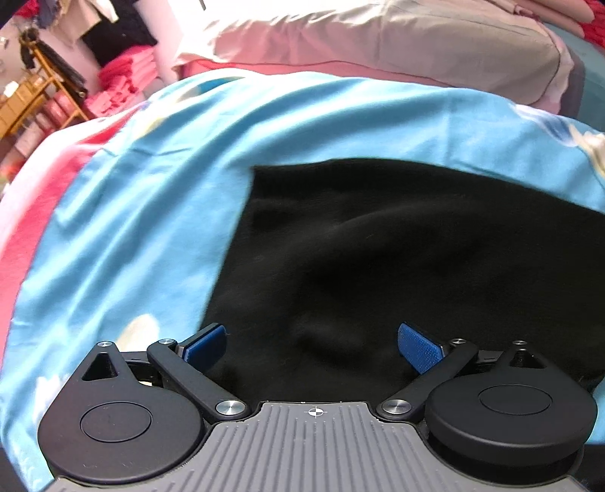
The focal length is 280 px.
### In this image, which is closer: the surface at (253,172) or the surface at (294,86)? Reply in plain English.
Should be the surface at (253,172).

### Is the surface at (210,42) nearer to the point the photo was taken from than the surface at (248,237)?
Nope.

### How far back from the lens is the surface at (436,136)? Reply in plain English.
That's 0.220 metres.

### Is the surface at (196,255) less than 0.1 metres from the camera?
Nope.

### How far is the surface at (253,56) from me, looking through this camera? Reply in plain English.
Close to 0.623 metres.

### Distance from the surface at (248,237) to the surface at (294,86)? Reply in plain English.
~0.192 metres

### How far is the surface at (253,172) to the surface at (253,56)? Reply in plain English.
Straight line: 0.635 metres.

